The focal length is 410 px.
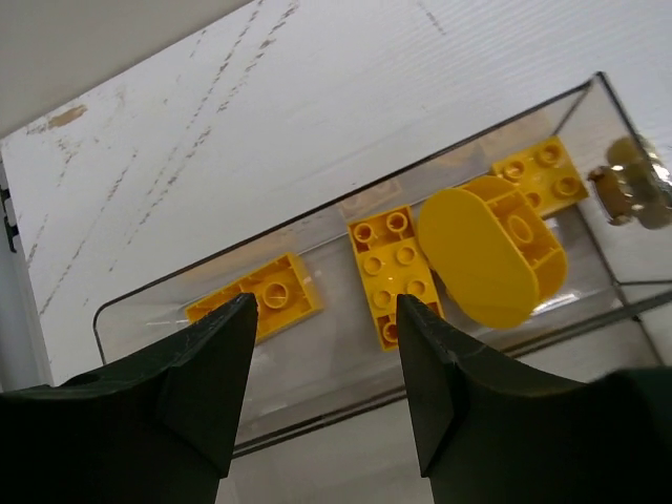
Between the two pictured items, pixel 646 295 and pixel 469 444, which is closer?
pixel 469 444

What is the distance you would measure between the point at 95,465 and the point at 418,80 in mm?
219

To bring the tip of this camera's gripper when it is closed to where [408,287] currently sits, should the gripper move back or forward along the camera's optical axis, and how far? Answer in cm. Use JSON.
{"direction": "forward", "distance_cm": 3.8}

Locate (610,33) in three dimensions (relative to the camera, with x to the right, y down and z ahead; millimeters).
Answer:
(135, -111, 201)

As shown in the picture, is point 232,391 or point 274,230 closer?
point 232,391

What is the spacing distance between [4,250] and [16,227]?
0.018 m

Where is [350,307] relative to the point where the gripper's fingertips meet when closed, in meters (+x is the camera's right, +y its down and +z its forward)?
(0.012, 0.010, 0.066)

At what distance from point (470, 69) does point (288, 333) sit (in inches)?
6.70

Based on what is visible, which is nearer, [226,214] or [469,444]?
[469,444]

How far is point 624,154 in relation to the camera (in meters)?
0.152

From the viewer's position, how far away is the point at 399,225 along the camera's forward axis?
198mm

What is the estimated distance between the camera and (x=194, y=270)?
202mm

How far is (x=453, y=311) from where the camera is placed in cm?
19.8

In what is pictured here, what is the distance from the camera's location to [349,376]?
212mm

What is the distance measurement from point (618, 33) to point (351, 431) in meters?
0.239

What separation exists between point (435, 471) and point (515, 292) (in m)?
0.089

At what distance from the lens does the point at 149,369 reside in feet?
0.268

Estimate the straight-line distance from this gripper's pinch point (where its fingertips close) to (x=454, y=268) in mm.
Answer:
61

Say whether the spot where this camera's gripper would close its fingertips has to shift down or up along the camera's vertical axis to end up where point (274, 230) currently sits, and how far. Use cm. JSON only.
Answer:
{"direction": "up", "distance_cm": 3.1}

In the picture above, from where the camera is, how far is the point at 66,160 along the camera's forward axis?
266 mm

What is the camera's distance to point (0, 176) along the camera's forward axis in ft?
0.934

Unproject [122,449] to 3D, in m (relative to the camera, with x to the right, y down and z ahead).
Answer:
(-0.033, 0.029, 0.062)

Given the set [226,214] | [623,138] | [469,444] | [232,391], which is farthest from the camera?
[226,214]

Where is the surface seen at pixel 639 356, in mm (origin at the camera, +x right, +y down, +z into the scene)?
(137, 45, 185)

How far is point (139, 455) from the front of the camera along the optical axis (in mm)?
66

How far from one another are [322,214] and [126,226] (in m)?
0.150

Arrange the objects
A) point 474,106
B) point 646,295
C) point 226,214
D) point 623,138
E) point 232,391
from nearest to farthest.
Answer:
1. point 232,391
2. point 623,138
3. point 646,295
4. point 474,106
5. point 226,214
